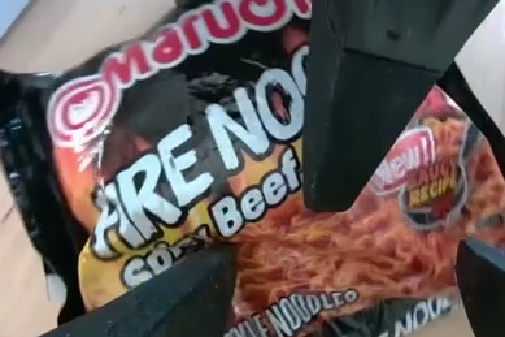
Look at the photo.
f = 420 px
Measured against the claw, the dark noodle packet near column 275, row 190 lies left.
The end-effector-frame vertical offset from the gripper line to the dark noodle packet near column 275, row 190 comes out to 0.7 inches up.
